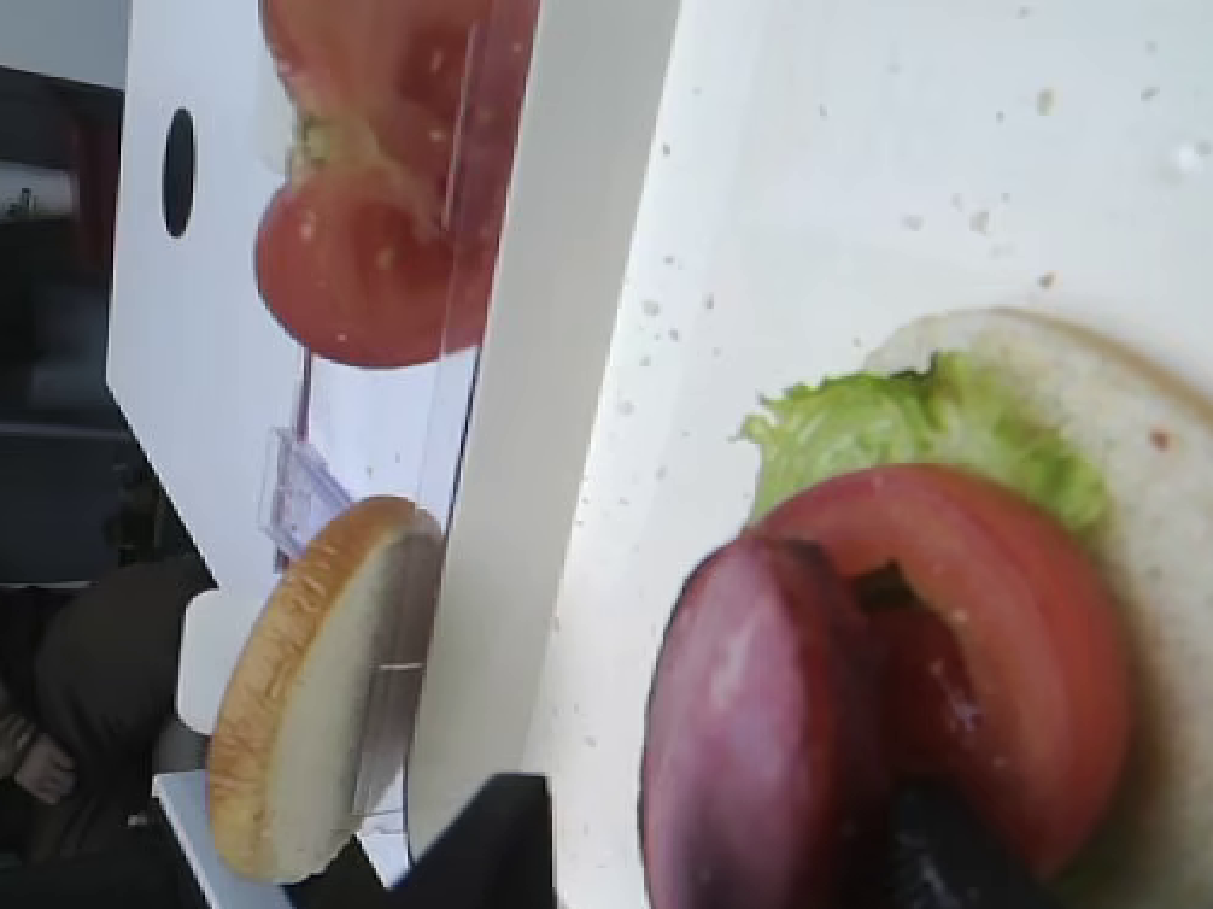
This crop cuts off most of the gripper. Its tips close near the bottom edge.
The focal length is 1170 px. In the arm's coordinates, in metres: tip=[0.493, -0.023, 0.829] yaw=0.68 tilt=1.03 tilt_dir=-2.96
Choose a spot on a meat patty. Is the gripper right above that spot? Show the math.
Meat patty: pixel (765, 772)
Going straight down, the gripper lands at: (723, 867)
Offset right in the image: about 0.008 m
Offset up in the image: about 0.010 m
Image right, in the arm's axes = (cos(yaw), sin(yaw)) = (cos(0.68), sin(0.68)) = (0.778, 0.629)
Image up, in the arm's axes = (-sin(yaw), cos(yaw)) = (-0.629, 0.778)
Move = offset right * image right + offset up * image up = 0.008 * (0.778, 0.629) + 0.010 * (-0.629, 0.778) = (0.000, 0.013) m
New position = tip + move = (0.493, -0.023) + (0.000, 0.013) = (0.493, -0.010) m
Length of the move = sqrt(0.000^2 + 0.013^2) = 0.013 m
Lined up (within 0.02 m)? 0.013 < 0.02, so yes
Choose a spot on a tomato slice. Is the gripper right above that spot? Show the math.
Tomato slice: pixel (1006, 654)
Going straight down, the gripper lands at: (723, 867)
Offset right in the image: about 0.017 m
Offset up in the image: about 0.022 m
Image right, in the arm's axes = (cos(yaw), sin(yaw)) = (cos(0.68), sin(0.68)) = (0.778, 0.629)
Image up, in the arm's axes = (-sin(yaw), cos(yaw)) = (-0.629, 0.778)
Move = offset right * image right + offset up * image up = 0.017 * (0.778, 0.629) + 0.022 * (-0.629, 0.778) = (-0.001, 0.028) m
New position = tip + move = (0.493, -0.023) + (-0.001, 0.028) = (0.492, 0.005) m
Length of the move = sqrt((-0.001)^2 + 0.028^2) = 0.028 m
Lined up (within 0.02 m)? 0.028 >= 0.02, so no
